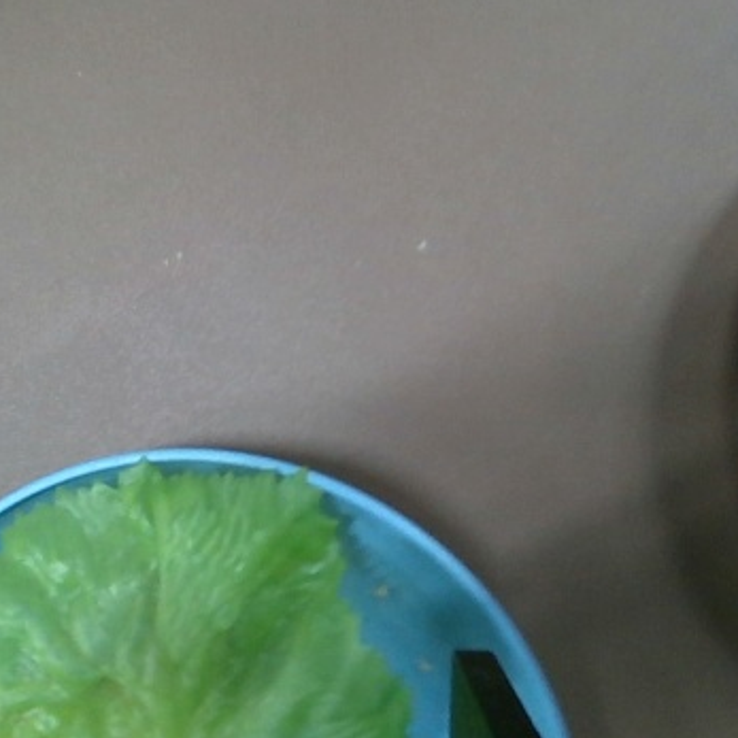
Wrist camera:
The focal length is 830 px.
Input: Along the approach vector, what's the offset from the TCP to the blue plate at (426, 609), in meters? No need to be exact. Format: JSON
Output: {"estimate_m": 0.06}
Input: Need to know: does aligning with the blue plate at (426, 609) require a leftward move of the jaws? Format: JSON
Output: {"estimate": false}
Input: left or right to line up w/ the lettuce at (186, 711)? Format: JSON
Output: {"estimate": "left"}
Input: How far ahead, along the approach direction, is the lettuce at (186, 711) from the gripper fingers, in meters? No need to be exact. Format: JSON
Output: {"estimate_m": 0.04}
